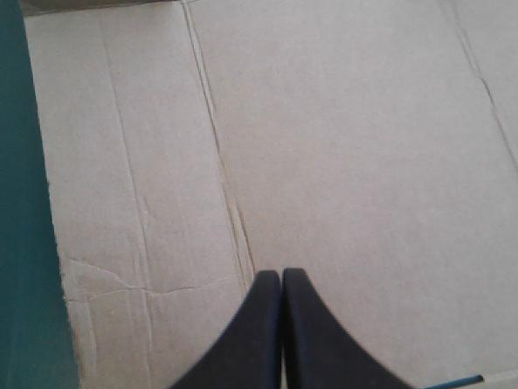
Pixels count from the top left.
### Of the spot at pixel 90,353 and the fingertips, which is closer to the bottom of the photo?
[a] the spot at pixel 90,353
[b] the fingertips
[a] the spot at pixel 90,353

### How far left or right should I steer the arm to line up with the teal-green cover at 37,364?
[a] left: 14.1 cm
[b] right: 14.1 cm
[a] left: 14.1 cm

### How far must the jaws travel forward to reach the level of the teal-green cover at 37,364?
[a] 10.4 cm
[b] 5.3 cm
[a] 10.4 cm

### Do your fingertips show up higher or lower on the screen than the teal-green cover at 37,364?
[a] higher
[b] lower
[a] higher

